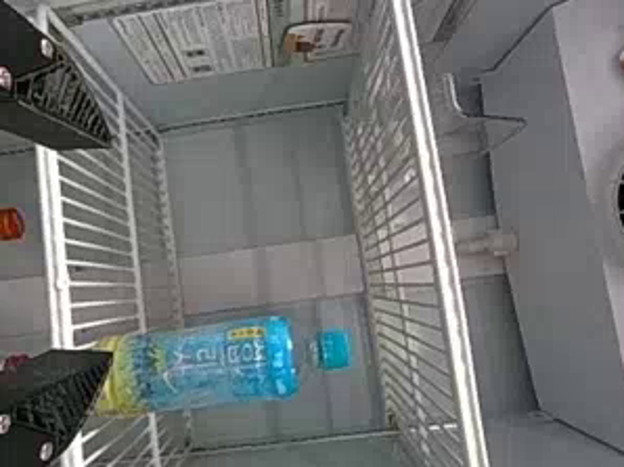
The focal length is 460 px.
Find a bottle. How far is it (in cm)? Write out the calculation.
Location: (225, 363)
Endpoints: (218, 326), (226, 403)
Size in the image = √((226 − 218)² + (403 − 326)²) = 77 px
Actual size ≈ 5.9 cm
Depth = focal length × actual size ÷ size in the image = 460 × 5.9 ÷ 77 = 35.2 cm
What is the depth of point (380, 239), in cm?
55.1
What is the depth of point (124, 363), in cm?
35.3
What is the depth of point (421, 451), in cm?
47.9
